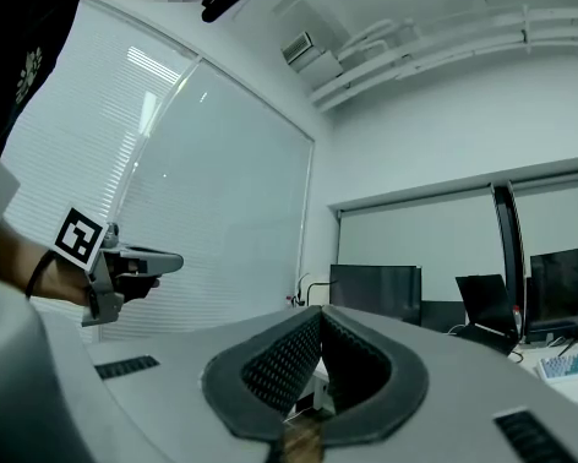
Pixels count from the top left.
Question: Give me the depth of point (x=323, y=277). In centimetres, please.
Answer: 129.8 cm, roughly.

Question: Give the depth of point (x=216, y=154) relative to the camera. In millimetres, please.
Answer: Approximately 1062 mm.

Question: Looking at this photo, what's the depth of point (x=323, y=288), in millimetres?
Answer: Its depth is about 1243 mm.

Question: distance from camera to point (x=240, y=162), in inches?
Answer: About 46.0 in from the camera.

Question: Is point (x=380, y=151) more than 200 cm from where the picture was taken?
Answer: no

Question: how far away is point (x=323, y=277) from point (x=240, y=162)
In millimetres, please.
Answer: About 979 mm, straight-line.

